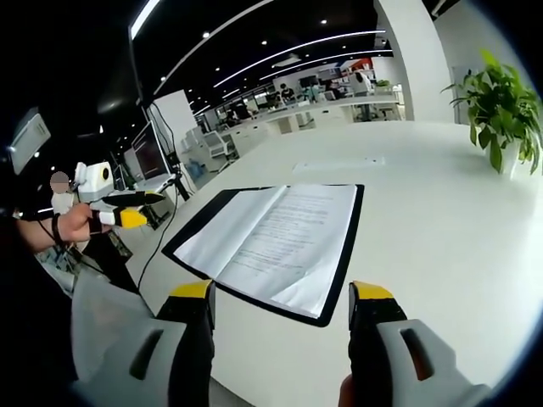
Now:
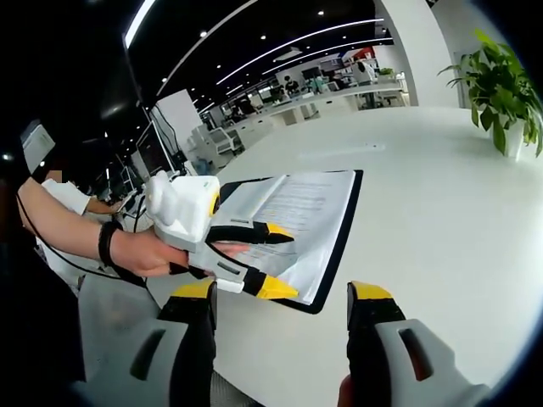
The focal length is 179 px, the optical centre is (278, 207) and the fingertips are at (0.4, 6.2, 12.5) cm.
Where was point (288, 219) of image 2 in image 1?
[291, 231]
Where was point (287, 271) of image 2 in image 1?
[294, 285]
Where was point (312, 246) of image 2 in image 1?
[317, 260]
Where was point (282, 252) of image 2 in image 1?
[286, 264]
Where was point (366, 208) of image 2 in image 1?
[368, 222]
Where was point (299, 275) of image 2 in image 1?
[307, 289]
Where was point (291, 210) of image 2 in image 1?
[293, 222]
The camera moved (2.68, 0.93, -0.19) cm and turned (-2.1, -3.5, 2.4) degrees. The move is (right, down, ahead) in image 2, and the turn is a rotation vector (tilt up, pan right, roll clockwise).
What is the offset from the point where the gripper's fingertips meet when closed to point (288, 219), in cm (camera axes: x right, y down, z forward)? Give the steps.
In image 1: (291, 231)
Lens distortion: small
Without the rotation = (291, 231) rotated by (2.1, 3.5, -2.4) degrees = (303, 224)
Parallax in x = 303 - 288 = 15 px
Pixels from centre = 303 - 278 = 25 px
Depth = (focal length * move right - pixels from centre * move ahead) / parallax = (179 * 2.68 - 25 * (-0.19)) / 15 = (479.72 - (-4.75)) / 15 = 484.47 / 15 = 32.3 cm
Right of the camera = (x - centre x) * depth / focal length = (288 - 278) * 32.3 / 179 = 1.8 cm
Down from the camera = (y - centre y) * depth / focal length = (219 - 207) * 32.3 / 179 = 2.2 cm
From the fingertips = (right, down, depth) - fingertips = (1.8, 2.2, 32.3) - (0.4, 6.2, 12.5) = (1.4, -4.0, 19.8) cm
Between the fingers? no
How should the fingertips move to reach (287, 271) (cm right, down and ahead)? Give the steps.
In image 1: (294, 285)
Lens distortion: small
Without the rotation = (294, 285) rotated by (2.1, 3.5, -2.4) degrees = (308, 277)
Parallax in x = 308 - 287 = 21 px
Pixels from centre = 308 - 278 = 30 px
Depth = (focal length * move right - pixels from centre * move ahead) / parallax = (179 * 2.68 - 30 * (-0.19)) / 21 = (479.72 - (-5.7)) / 21 = 485.42 / 21 = 23.1 cm
Right of the camera: about 1.2 cm
Down from the camera: about 8.7 cm
From the fingertips = (right, down, depth) - fingertips = (1.2, 8.7, 23.1) - (0.4, 6.2, 12.5) = (0.8, 2.5, 10.6) cm
Between the fingers? no
